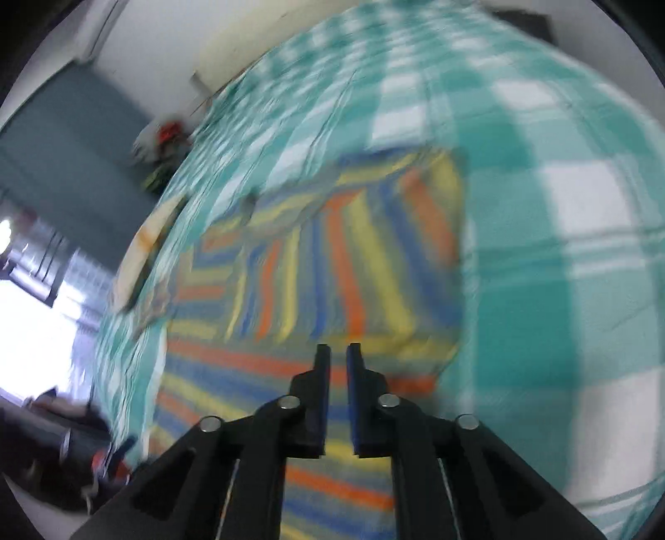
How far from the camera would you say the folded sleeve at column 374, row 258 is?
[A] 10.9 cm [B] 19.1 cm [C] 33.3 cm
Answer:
B
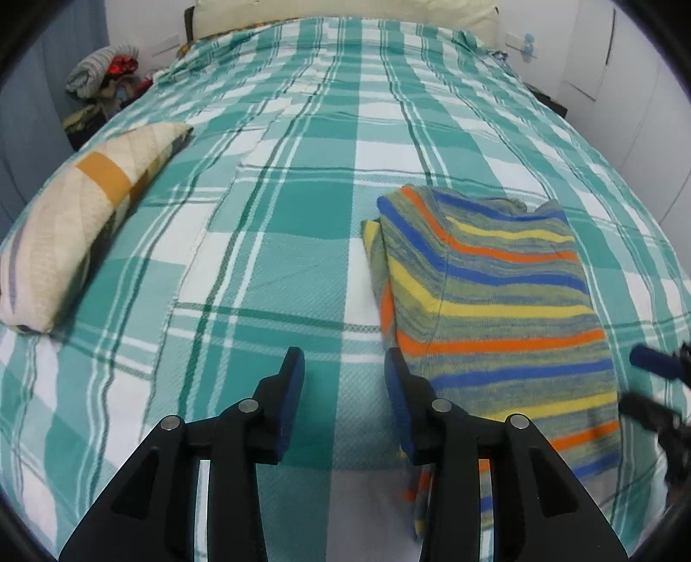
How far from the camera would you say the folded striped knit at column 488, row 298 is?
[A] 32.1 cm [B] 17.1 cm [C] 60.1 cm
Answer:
B
